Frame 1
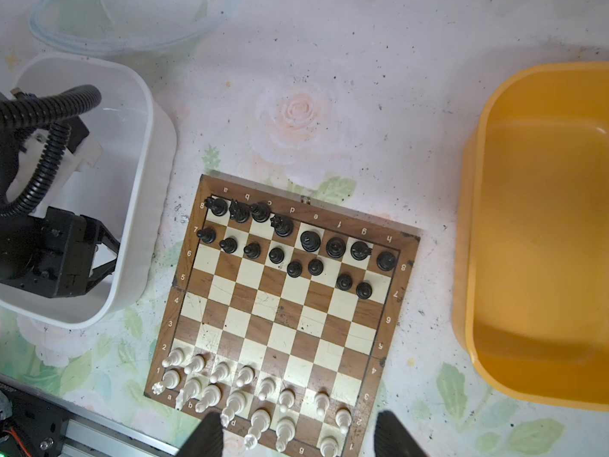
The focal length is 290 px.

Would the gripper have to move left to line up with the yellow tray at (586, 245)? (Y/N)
N

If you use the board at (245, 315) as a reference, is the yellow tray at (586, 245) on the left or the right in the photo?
Right

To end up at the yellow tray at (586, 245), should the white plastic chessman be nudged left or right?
Right

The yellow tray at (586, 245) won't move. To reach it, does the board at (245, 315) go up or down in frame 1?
Up

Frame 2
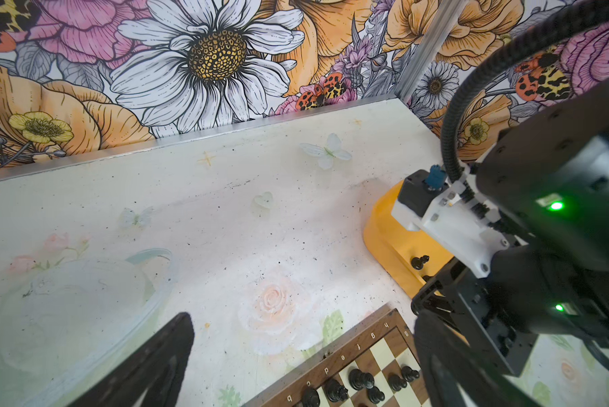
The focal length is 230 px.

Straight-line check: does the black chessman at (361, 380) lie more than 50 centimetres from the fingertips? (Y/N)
N

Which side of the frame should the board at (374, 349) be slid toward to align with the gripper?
Left

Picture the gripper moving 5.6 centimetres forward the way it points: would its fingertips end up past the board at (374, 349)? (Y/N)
N

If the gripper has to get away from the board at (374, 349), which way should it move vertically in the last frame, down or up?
Up

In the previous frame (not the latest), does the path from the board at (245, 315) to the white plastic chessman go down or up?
Down

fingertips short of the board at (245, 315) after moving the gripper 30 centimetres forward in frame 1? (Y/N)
N

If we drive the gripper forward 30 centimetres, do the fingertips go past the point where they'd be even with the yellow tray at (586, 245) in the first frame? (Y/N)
Y

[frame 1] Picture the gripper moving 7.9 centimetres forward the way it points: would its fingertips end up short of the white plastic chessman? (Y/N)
Y

